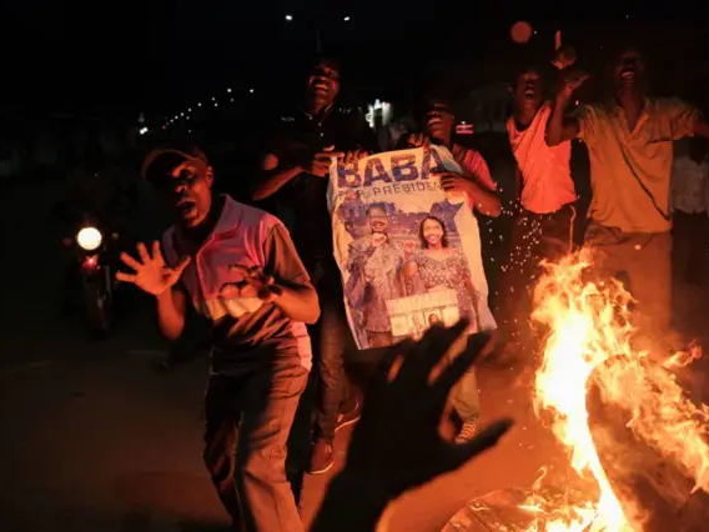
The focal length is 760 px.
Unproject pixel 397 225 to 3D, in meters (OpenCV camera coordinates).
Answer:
(0.25, -0.24, 4.41)

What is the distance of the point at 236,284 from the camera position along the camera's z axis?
3.19 metres

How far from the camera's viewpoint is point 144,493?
14.1ft

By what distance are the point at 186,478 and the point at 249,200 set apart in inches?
69.1

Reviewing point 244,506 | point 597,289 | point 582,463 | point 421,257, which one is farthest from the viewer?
point 597,289

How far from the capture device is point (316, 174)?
14.2ft

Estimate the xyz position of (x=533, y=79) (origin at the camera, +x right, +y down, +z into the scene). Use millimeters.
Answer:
(1235, -1287, 5251)

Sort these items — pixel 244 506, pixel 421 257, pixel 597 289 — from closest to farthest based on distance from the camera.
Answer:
pixel 244 506 < pixel 421 257 < pixel 597 289

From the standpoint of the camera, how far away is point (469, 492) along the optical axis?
163 inches

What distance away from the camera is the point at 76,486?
4.42 metres

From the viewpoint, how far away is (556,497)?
3.79 metres

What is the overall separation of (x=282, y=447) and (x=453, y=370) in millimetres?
1443

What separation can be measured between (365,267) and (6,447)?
270cm

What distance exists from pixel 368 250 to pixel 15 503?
8.01 ft

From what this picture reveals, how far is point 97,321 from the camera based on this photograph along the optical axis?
737 centimetres

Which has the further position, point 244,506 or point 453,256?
point 453,256

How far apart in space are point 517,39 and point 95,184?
18.3 m

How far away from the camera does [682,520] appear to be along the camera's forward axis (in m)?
3.45

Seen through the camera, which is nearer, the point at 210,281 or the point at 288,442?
the point at 210,281

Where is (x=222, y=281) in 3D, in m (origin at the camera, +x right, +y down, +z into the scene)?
(-0.58, 0.07, 3.32)

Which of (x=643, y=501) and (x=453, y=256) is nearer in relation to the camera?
(x=643, y=501)

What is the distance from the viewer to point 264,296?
3107 millimetres

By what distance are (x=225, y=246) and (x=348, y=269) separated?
1155mm
